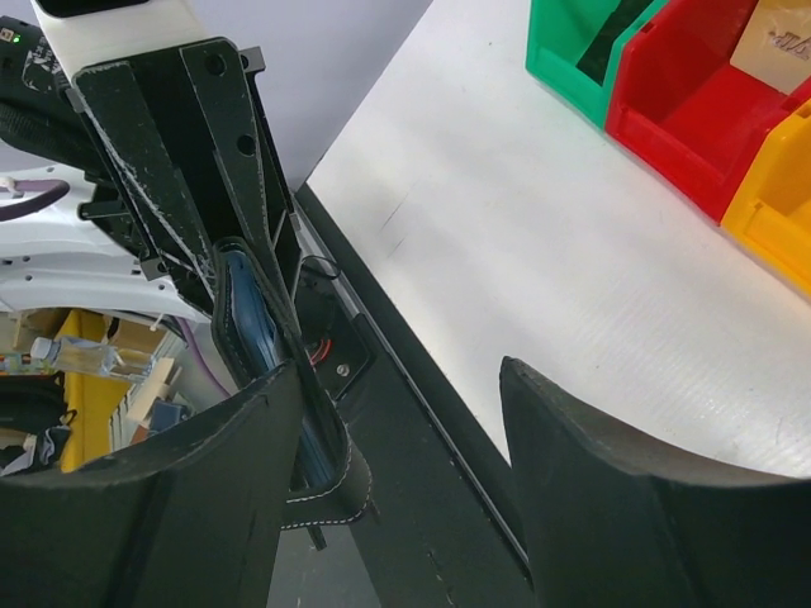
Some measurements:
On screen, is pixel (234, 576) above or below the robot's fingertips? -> below
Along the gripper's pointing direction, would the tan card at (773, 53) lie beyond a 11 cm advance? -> yep
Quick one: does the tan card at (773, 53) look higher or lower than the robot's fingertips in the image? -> higher
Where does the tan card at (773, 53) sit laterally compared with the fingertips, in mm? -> 242 to the right
